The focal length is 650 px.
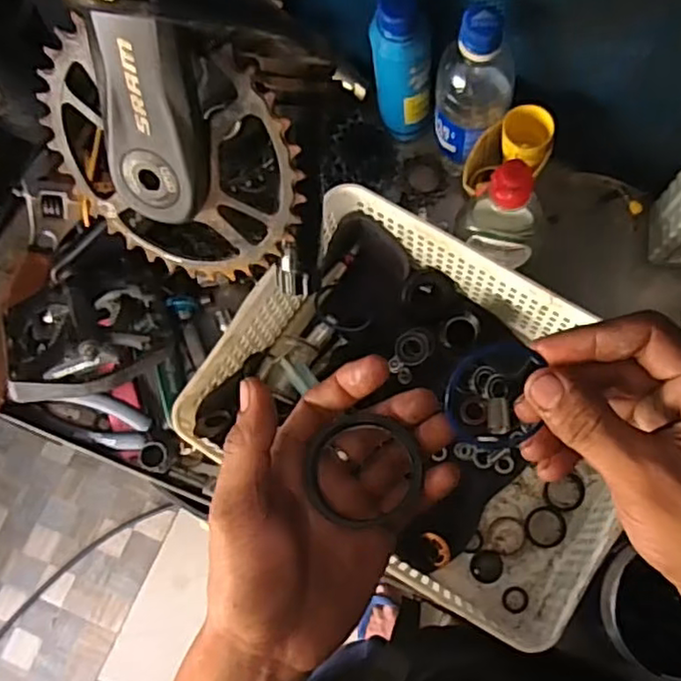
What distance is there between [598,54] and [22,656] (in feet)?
4.800

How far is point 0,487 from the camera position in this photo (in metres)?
1.470

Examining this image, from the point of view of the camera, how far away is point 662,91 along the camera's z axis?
0.510 metres

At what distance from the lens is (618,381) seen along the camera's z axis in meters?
0.277

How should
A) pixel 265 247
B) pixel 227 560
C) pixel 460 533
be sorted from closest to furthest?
pixel 227 560, pixel 265 247, pixel 460 533

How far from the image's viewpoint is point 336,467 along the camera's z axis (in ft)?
1.136

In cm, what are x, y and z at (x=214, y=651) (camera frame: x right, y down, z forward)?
(-5.7, 14.5, 29.7)

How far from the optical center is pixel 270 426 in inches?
11.98

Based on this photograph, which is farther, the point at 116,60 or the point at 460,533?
the point at 460,533

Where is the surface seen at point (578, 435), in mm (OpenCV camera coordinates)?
(100, 40, 259)

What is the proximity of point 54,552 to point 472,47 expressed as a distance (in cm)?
132.7

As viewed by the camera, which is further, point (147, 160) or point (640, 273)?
point (640, 273)

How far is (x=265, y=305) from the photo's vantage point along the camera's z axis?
0.550 m

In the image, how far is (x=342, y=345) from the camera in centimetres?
56.9

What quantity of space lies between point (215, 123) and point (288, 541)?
20.2cm

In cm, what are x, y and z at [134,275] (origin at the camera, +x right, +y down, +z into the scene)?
(-16.8, -5.0, 58.1)

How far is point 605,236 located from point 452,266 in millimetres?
173

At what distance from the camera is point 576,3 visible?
1.591ft

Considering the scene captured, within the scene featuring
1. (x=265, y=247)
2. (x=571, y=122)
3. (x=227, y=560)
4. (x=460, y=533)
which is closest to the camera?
(x=227, y=560)

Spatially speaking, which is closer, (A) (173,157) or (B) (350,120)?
(A) (173,157)

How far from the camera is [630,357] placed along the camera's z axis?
0.884 ft

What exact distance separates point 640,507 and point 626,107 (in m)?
0.406

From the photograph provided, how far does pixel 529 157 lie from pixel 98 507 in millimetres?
1222
